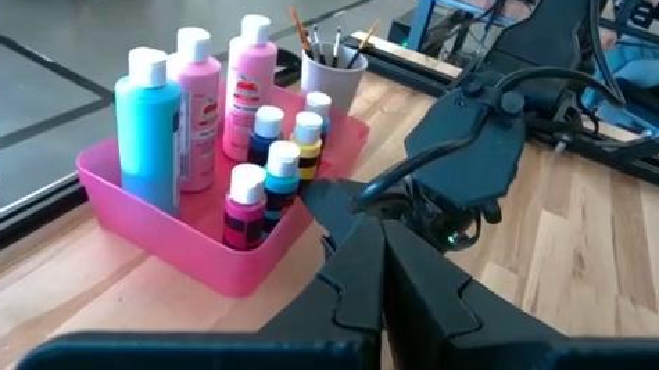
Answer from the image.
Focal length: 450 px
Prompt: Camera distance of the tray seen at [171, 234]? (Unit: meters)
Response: 0.361 meters.

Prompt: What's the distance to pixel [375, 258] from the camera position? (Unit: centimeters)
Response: 8.3 centimeters.

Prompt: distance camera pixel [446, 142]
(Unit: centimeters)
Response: 25.2 centimeters.

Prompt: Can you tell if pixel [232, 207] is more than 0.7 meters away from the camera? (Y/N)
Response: N.

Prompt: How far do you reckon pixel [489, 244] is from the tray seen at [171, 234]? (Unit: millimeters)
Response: 333 millimeters.

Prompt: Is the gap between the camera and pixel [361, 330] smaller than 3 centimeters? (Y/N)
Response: N.

